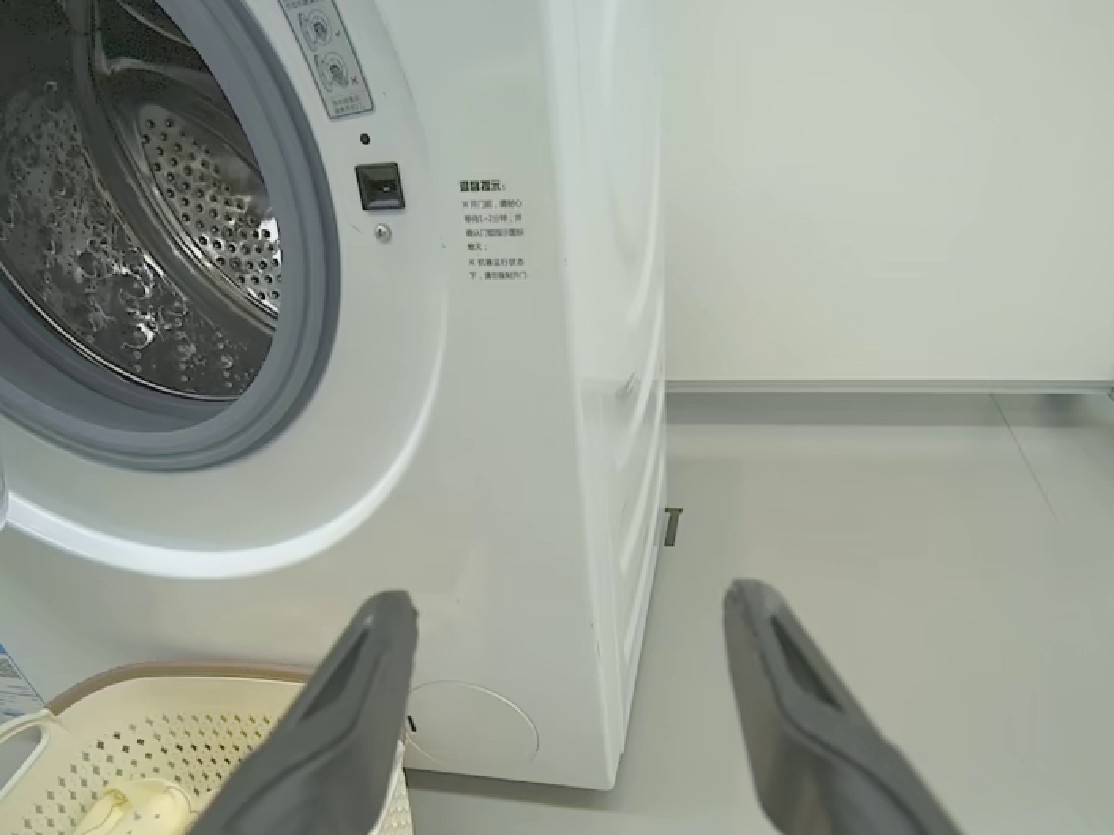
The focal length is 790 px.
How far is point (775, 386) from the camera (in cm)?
106.5
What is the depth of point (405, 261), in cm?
39.6
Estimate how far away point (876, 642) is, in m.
0.731
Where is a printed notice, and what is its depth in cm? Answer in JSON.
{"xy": [493, 207], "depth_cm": 35.7}
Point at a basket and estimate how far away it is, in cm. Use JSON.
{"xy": [171, 721], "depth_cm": 59.6}
